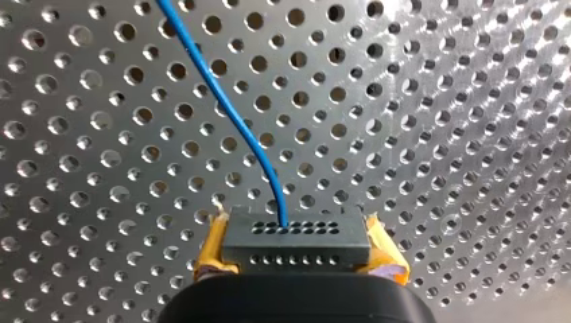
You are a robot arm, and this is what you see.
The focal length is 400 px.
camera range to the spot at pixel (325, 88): 21.3 centimeters
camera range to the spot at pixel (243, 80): 20.5 centimeters
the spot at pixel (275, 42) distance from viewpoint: 20.5 centimeters
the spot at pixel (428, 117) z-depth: 22.9 centimeters
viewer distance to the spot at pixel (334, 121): 22.0 centimeters
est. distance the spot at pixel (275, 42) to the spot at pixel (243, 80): 2.5 centimeters
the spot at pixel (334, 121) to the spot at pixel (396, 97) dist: 3.6 centimeters
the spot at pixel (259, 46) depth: 20.1 centimeters
